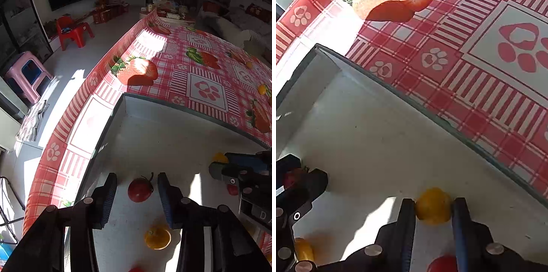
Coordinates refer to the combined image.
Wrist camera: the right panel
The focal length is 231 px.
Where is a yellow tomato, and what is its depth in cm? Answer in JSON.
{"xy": [433, 205], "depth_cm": 11.4}
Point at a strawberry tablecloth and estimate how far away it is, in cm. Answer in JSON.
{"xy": [524, 50], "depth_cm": 14.0}
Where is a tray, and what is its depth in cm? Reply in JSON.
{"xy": [378, 132], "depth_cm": 14.5}
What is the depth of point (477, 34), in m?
0.149
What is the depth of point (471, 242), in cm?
8.3
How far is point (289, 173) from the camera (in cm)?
13.9
